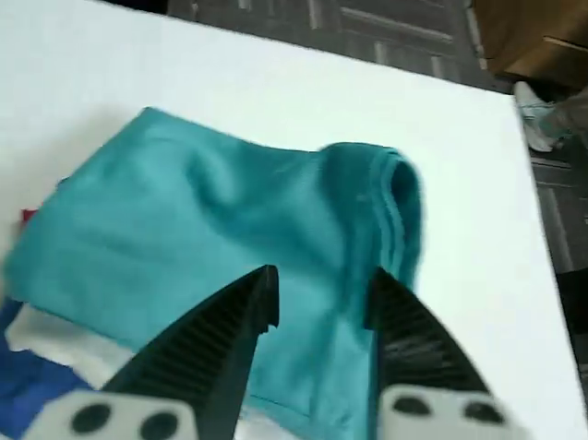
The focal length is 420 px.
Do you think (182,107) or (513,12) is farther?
(513,12)

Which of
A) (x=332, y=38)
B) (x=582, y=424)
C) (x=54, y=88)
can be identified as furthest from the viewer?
(x=332, y=38)

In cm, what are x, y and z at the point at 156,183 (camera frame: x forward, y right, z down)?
(25.0, -8.2, -2.2)

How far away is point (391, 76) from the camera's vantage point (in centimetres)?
37.5

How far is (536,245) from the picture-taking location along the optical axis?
1.257 feet

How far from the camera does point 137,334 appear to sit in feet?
0.748

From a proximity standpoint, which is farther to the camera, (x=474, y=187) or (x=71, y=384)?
(x=474, y=187)

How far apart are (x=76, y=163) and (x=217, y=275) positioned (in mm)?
115

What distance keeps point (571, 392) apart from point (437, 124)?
255mm

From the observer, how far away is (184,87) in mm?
303

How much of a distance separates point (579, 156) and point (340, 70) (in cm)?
136.4

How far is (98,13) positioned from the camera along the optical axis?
294mm

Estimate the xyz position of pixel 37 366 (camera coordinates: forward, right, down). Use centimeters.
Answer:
(22.4, -13.7, 7.8)

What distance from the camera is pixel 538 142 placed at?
132.9 cm

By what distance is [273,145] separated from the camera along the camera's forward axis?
1.038ft

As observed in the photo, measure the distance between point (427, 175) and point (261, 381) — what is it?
222 millimetres

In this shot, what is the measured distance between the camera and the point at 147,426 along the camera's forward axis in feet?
0.233
